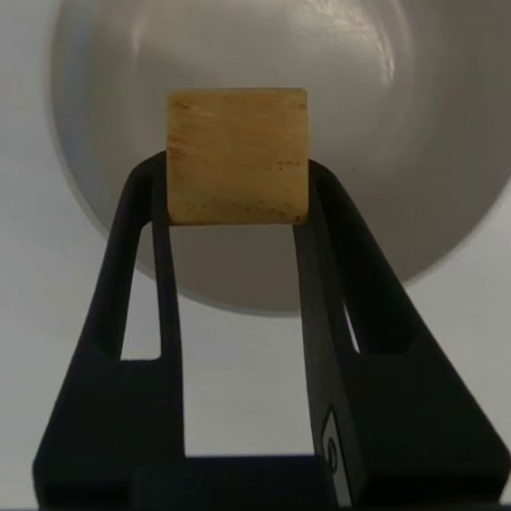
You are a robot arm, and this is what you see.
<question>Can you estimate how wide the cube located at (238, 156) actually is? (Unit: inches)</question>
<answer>I'd say 1.1 in.</answer>
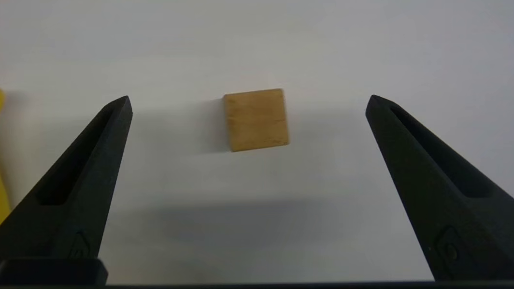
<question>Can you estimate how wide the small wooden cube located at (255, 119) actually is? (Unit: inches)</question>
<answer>I'd say 1.1 in.</answer>
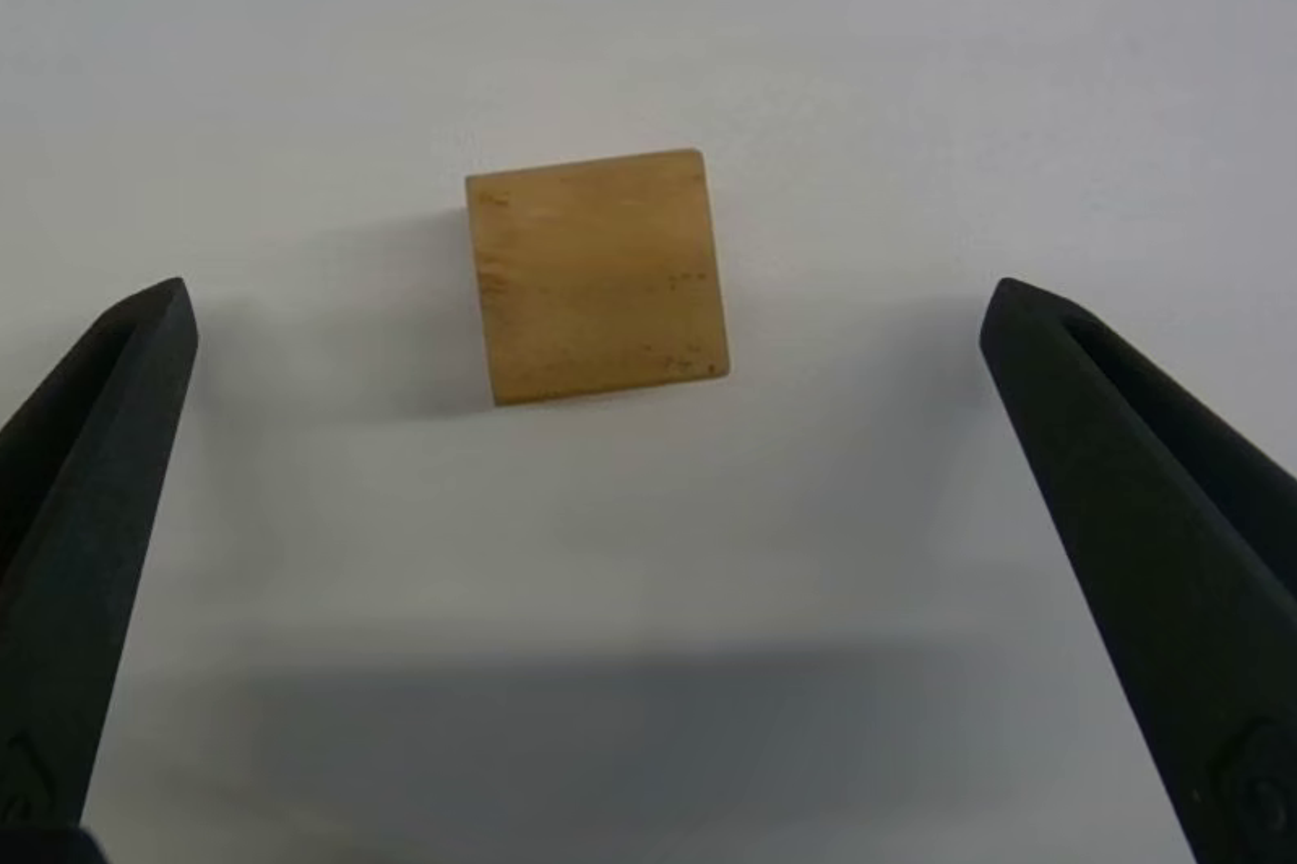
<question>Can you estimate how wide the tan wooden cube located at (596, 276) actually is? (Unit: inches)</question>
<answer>I'd say 1.1 in.</answer>
